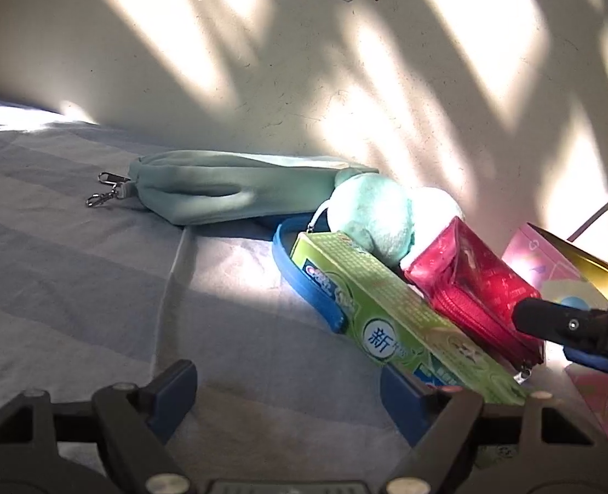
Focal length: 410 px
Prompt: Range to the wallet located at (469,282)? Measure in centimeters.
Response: 21.6 centimeters

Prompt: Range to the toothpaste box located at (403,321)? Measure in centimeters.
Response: 20.3 centimeters

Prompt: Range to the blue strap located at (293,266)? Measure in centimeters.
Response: 24.7 centimeters

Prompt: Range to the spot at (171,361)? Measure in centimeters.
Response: 16.5 centimeters

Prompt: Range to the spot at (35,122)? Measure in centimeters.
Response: 34.1 centimeters

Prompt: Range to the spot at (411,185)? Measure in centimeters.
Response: 43.7 centimeters

